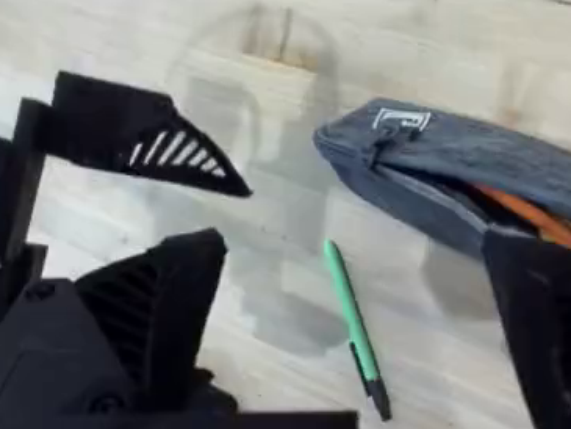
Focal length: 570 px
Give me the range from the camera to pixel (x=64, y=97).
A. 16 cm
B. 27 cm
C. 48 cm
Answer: B
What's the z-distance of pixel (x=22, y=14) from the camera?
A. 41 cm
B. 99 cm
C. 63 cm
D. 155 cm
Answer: C
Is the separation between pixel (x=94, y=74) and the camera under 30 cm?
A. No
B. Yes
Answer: A
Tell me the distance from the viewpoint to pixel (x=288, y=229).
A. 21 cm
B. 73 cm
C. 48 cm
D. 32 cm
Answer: C
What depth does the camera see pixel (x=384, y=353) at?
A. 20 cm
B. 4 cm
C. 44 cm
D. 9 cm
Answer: C
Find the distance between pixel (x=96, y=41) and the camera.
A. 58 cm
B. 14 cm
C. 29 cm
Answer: A
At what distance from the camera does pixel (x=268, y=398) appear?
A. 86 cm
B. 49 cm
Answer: B
